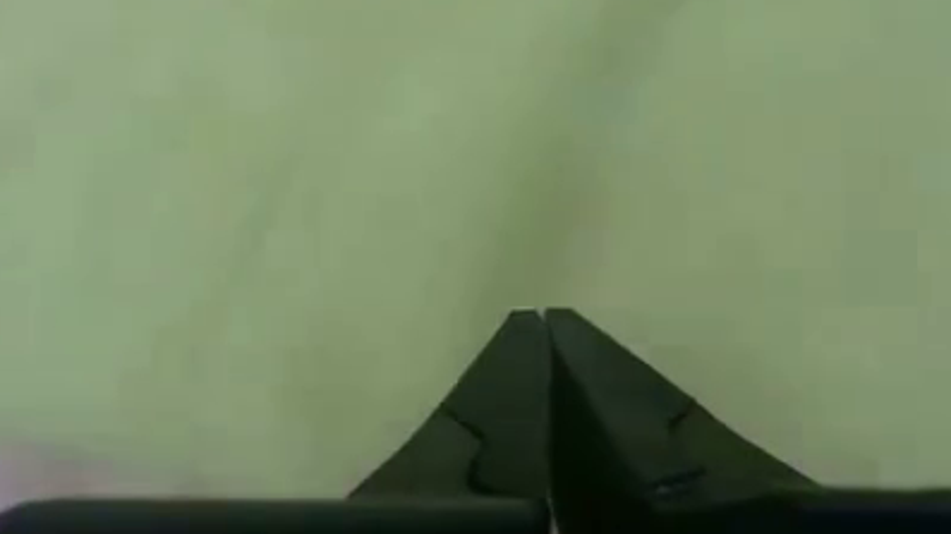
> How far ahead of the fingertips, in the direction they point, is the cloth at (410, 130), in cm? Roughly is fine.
5 cm
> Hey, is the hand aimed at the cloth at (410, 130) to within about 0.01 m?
no
